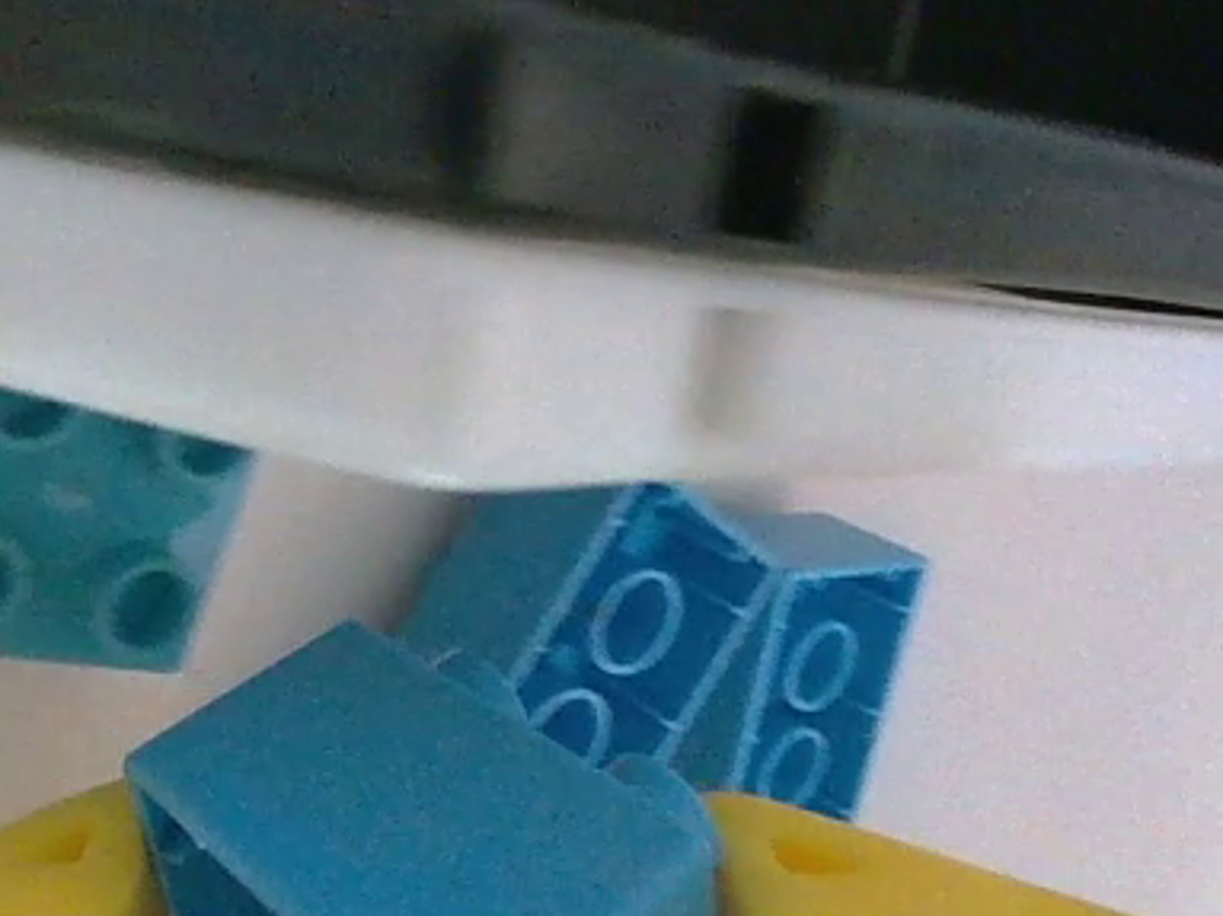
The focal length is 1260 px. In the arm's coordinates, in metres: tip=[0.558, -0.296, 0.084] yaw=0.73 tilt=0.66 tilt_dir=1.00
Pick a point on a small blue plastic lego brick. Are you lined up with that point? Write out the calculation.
Small blue plastic lego brick: at (675, 630)
Where the gripper would land if lowered vertically: (442, 854)
Error right in the picture ≈ 0.054 m
Error up in the picture ≈ -0.011 m (measured parallel to the ground, though from here the point appears above the landing spot)
Picture right, in the arm's axes = (cos(yaw), sin(yaw)) = (cos(0.73), sin(0.73)) = (0.745, 0.667)
Picture up, in the arm's axes = (-sin(yaw), cos(yaw)) = (-0.667, 0.745)
Move = error right * picture right + error up * picture up = 0.054 * (0.745, 0.667) + (-0.011) * (-0.667, 0.745) = (0.048, 0.028) m
Goal = tip + move = (0.558, -0.296) + (0.048, 0.028) = (0.606, -0.268) m
Distance to move = sqrt(0.048^2 + 0.028^2) = 0.056 m
Lined up (within 0.02 m)? 0.056 >= 0.02, so no
